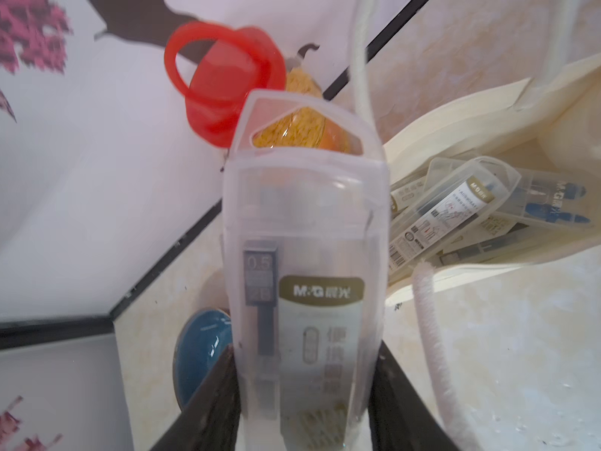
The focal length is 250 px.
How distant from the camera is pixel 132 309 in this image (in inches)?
20.77

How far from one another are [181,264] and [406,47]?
511 mm

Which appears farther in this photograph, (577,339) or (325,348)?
(577,339)

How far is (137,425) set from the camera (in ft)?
1.513

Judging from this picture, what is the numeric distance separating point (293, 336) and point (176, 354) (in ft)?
1.223

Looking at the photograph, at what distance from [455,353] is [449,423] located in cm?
19.4

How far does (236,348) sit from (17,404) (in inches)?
24.74

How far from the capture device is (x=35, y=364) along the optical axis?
0.475m

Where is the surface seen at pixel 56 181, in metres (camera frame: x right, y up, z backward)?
(-0.334, 0.057, -0.342)

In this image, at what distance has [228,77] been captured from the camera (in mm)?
218

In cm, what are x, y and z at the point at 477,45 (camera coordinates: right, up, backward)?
(22.9, 21.8, -31.9)

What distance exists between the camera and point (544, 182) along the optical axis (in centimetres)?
21.5

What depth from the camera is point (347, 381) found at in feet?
0.252

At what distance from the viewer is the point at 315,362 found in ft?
0.246

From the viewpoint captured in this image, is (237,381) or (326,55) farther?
(326,55)

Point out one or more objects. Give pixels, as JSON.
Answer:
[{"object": "clear plastic compass-set case", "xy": [306, 273]}]

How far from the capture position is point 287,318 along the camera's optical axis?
0.235 feet

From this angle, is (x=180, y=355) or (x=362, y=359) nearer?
(x=362, y=359)
